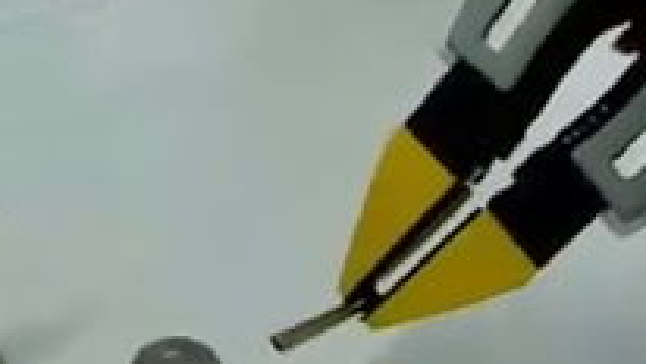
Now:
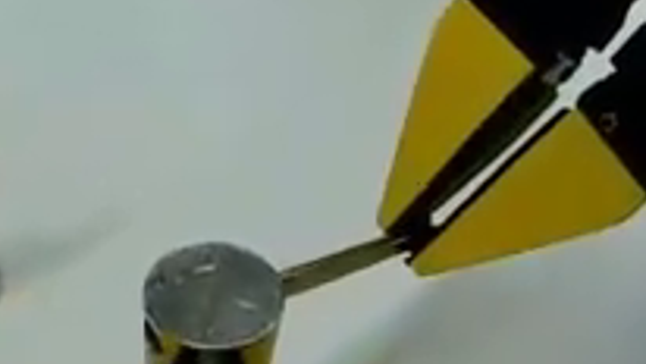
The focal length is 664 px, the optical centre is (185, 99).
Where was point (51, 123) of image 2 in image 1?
[32, 232]
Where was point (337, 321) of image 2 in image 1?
out of view
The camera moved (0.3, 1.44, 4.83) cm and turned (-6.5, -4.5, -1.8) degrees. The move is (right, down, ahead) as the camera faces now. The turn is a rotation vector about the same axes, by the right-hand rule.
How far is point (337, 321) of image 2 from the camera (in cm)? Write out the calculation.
Same point in image 1: out of view, so can't triangulate
Estimated depth ≈ 16.2 cm
